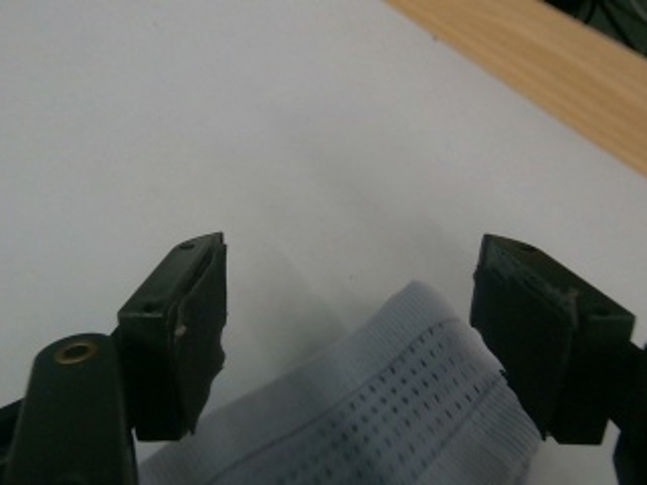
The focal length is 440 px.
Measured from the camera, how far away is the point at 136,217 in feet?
0.531

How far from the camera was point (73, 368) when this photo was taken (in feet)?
0.195

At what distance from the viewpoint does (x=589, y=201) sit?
16.9cm

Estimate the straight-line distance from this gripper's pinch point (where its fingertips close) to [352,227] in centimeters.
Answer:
5.0

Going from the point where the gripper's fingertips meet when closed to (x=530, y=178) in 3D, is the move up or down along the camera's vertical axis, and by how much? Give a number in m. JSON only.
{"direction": "up", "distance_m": 0.031}

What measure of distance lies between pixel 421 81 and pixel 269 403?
0.157 metres

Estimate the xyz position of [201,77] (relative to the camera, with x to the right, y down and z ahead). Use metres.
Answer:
(-0.057, -0.076, 0.201)

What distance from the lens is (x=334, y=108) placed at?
192 millimetres

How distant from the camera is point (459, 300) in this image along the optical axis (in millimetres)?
147

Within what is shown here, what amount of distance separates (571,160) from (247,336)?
0.144 meters

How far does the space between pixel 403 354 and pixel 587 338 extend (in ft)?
0.182

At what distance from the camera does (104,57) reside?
20.7 cm

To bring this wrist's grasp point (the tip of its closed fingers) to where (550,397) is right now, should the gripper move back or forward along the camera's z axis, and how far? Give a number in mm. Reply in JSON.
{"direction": "back", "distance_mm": 40}

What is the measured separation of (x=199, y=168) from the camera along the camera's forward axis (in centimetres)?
17.4

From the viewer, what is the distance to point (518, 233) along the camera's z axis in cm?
16.1

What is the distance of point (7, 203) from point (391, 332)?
0.497 feet

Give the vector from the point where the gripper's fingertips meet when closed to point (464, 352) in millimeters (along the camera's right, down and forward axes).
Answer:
(32, 23, 4)

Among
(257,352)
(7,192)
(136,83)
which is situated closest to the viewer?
(257,352)

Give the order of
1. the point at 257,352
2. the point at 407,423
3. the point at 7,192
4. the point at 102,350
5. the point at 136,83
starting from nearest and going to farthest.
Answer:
the point at 102,350, the point at 407,423, the point at 257,352, the point at 7,192, the point at 136,83

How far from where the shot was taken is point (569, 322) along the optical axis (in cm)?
7.0

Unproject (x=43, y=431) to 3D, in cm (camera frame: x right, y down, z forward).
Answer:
(-3.2, 2.2, 4.9)

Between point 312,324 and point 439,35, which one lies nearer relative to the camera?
point 312,324

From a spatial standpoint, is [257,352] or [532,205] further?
[532,205]

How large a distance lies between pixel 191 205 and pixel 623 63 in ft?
0.780

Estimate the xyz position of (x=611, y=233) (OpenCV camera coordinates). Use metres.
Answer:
(0.104, -0.003, 0.162)

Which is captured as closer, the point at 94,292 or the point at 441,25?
the point at 94,292

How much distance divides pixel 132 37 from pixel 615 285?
0.771 ft
